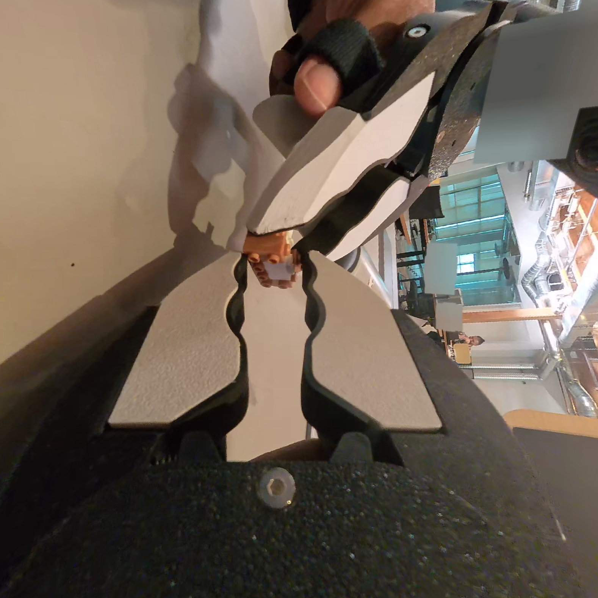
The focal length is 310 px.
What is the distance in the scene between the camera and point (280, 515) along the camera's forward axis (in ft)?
0.161

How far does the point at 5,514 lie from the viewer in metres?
0.048

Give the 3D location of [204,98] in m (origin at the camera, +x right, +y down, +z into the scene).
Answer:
(-0.054, -0.116, 0.163)

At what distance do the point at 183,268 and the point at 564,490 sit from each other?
59.2 centimetres

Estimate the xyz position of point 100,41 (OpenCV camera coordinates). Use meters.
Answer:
(-0.079, -0.103, 0.108)

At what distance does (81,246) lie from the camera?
98 millimetres

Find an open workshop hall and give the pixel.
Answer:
[542, 288]

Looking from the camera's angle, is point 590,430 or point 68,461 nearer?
point 68,461

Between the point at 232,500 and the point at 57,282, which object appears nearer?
the point at 232,500

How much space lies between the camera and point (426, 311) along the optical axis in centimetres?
457.6

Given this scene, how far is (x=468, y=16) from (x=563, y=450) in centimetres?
59.2

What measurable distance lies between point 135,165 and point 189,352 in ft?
0.295

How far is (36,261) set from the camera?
0.282ft

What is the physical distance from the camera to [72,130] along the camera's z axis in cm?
9.7

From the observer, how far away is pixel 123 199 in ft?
0.371

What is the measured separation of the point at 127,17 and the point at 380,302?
16.1 centimetres

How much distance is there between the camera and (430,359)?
0.083 meters

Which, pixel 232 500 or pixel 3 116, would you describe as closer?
pixel 232 500
